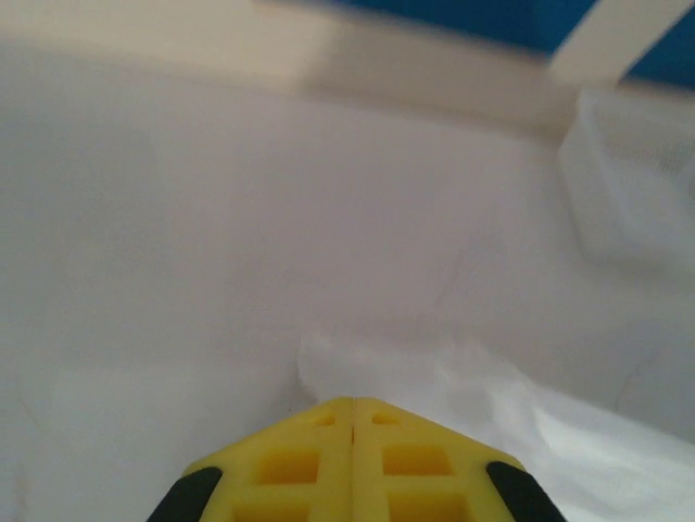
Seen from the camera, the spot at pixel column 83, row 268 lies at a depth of forty-one centimetres.
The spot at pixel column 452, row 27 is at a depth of fifty-four centimetres.
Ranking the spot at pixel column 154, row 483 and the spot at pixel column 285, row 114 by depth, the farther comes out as the spot at pixel column 285, row 114.
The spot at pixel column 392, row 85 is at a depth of sixty-one centimetres.
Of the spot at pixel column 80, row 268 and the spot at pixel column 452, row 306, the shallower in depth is the spot at pixel column 80, row 268.
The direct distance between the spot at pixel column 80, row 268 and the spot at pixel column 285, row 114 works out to thirty-two centimetres.
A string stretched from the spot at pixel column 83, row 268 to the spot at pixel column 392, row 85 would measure forty-six centimetres.
